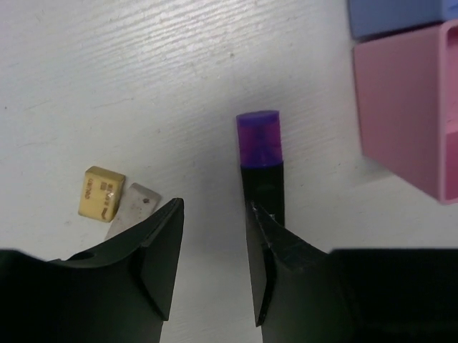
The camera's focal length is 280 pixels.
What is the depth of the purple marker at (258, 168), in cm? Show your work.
Real size ≈ 2.6 cm
Edges: (241, 170), (283, 167)
Size in pixels = √((283 - 241)² + (170 - 167)²) = 42 px
Depth = focal length · real size / size in pixels = 280 · 2.6 / 42 = 17.3 cm
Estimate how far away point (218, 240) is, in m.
0.21
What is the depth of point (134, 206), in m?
0.19
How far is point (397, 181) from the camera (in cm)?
19.6
